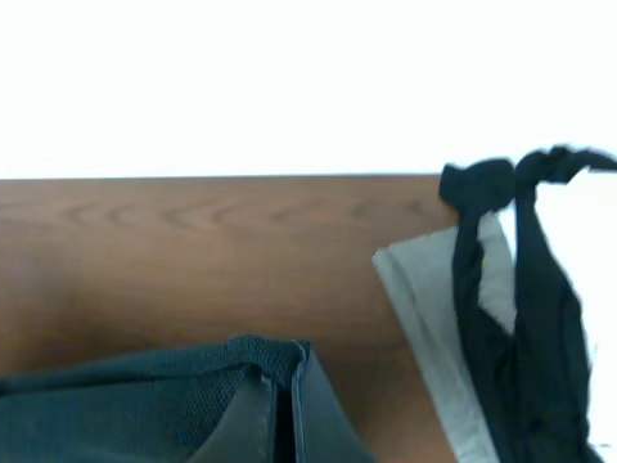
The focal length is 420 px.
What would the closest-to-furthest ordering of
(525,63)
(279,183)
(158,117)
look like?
(525,63) → (158,117) → (279,183)

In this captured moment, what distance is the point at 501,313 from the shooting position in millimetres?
554

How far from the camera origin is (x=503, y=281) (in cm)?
58.4

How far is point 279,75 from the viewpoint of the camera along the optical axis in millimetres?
615

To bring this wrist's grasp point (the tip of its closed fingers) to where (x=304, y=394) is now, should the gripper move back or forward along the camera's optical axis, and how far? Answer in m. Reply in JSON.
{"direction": "back", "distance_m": 0.022}

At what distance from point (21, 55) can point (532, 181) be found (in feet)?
2.690

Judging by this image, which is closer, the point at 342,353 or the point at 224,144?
the point at 342,353

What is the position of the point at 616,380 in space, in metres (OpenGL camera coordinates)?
(0.336, -0.163, -0.473)

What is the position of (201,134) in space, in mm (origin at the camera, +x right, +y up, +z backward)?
(-186, 168, -711)

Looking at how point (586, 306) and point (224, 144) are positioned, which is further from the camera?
point (224, 144)

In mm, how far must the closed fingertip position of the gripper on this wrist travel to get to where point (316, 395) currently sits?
26

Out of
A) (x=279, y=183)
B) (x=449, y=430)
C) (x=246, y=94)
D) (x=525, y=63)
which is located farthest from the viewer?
(x=279, y=183)

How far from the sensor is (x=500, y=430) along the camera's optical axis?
0.457 meters

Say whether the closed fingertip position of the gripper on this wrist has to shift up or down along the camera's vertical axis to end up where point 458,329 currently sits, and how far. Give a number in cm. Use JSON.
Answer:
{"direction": "down", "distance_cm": 9.1}

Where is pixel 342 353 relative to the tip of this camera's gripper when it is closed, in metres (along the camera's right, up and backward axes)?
(0.049, -0.125, -0.456)

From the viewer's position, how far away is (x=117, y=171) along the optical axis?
79.8cm

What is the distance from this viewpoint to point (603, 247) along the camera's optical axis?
22.83 inches

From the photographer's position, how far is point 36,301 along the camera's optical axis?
25.27 inches

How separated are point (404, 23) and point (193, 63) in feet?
0.998

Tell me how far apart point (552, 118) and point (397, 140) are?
224 mm

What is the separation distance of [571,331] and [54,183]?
91.7 cm

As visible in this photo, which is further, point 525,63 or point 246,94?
point 246,94

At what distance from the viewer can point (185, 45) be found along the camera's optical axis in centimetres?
59.3

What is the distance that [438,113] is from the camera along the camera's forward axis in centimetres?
64.3

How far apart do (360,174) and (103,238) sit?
46.9cm

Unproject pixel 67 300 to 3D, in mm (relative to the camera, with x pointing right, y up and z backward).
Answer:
(-383, -109, -639)

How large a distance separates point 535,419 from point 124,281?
0.586 meters
